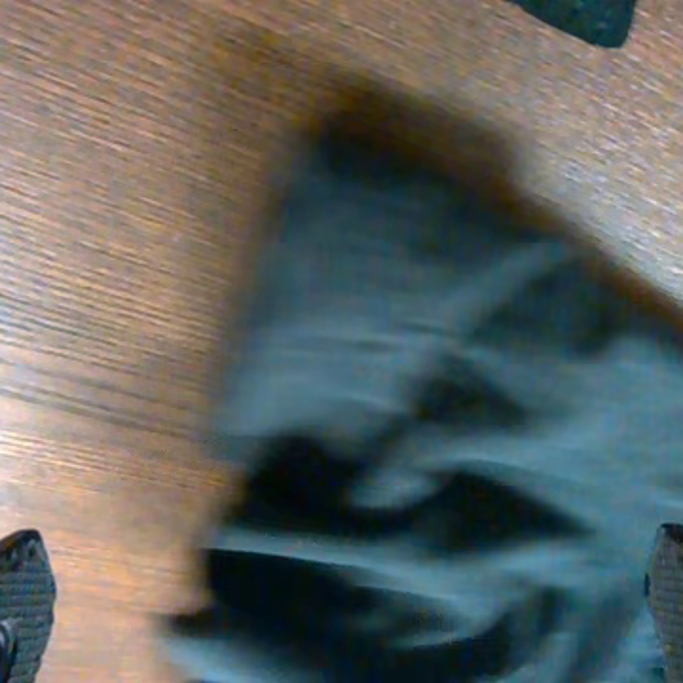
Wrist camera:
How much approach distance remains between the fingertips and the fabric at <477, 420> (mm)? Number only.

92

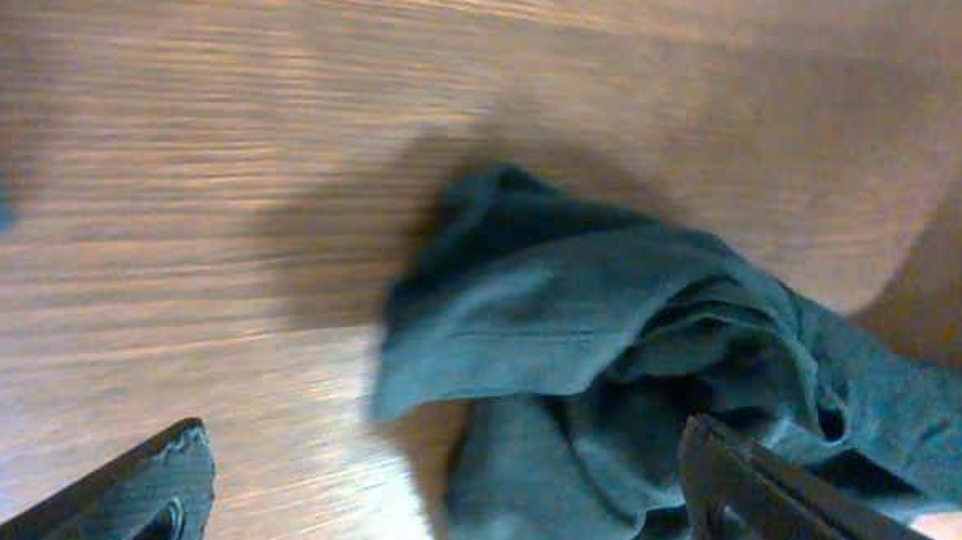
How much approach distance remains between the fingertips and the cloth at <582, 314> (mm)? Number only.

68

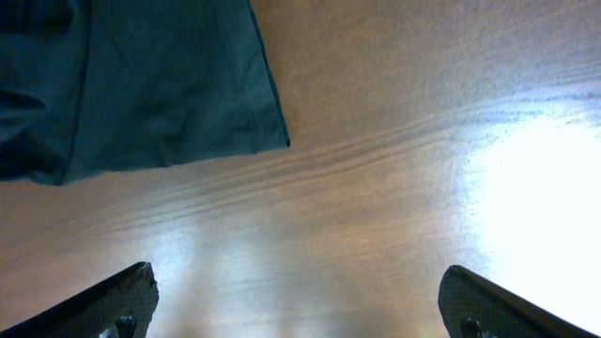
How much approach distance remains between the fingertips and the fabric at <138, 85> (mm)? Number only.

203

